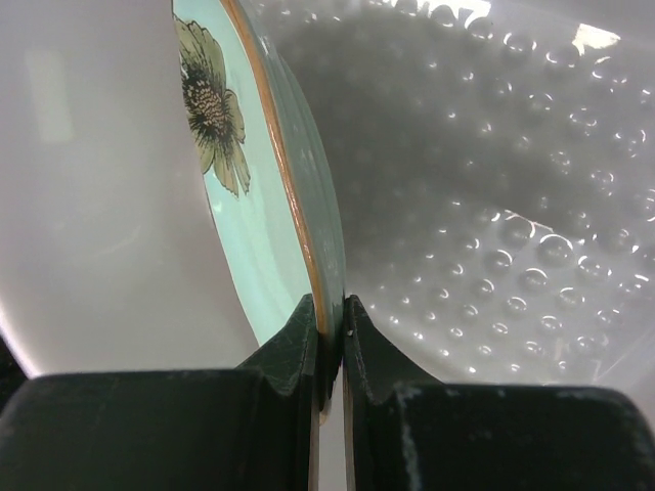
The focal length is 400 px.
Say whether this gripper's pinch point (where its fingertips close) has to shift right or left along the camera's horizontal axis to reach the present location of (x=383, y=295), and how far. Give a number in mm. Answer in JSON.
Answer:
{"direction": "right", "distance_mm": 30}

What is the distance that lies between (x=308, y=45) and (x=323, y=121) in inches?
1.48

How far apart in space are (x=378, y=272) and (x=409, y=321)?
0.035 metres

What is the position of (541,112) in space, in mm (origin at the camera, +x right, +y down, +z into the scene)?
(85, -58, 164)

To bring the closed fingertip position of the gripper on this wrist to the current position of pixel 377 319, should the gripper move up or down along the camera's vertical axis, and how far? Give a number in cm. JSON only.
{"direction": "down", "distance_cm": 2.4}

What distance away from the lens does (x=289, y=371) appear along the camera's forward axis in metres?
0.077

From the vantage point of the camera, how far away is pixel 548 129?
166 millimetres

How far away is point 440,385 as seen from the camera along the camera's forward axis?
3.4 cm

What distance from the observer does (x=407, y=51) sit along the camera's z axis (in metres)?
0.179

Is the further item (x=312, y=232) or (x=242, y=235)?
(x=242, y=235)

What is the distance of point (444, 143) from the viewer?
187 mm

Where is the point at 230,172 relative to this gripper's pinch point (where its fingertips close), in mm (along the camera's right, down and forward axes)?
(-48, -55, 39)

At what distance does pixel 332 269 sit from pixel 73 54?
6.44 inches

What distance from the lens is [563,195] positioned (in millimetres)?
172

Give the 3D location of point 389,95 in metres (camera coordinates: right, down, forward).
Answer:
(0.026, -0.075, 0.192)

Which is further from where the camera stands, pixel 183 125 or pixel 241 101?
pixel 183 125

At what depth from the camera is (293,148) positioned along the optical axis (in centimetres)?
11.4

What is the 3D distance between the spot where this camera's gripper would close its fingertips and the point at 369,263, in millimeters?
92

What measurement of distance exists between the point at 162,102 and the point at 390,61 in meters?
0.131

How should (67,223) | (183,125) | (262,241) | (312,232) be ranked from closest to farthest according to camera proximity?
(312,232), (262,241), (67,223), (183,125)

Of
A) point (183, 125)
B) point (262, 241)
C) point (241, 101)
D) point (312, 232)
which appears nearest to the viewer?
point (312, 232)

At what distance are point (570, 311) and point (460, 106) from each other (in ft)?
0.359

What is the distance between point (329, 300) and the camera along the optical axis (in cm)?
11.6

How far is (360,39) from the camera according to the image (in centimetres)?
18.7

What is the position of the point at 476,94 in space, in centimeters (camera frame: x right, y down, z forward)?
(6.1, -6.8, 17.2)

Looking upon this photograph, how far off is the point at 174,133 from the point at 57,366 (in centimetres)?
14.9

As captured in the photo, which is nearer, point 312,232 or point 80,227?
point 312,232
